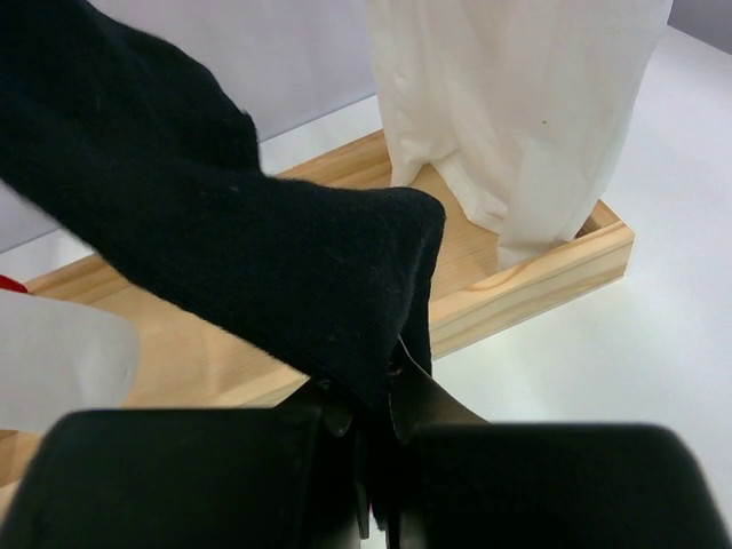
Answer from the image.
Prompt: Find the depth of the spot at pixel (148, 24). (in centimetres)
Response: roughly 49.4 cm

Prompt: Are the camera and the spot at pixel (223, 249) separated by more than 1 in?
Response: yes

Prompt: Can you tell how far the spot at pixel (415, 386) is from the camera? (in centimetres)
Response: roughly 9.1 cm

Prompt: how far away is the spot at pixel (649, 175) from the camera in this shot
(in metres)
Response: roughly 0.402 m

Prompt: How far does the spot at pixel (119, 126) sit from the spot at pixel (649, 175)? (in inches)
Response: roughly 17.4 in

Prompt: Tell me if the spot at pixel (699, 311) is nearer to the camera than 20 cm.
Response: no

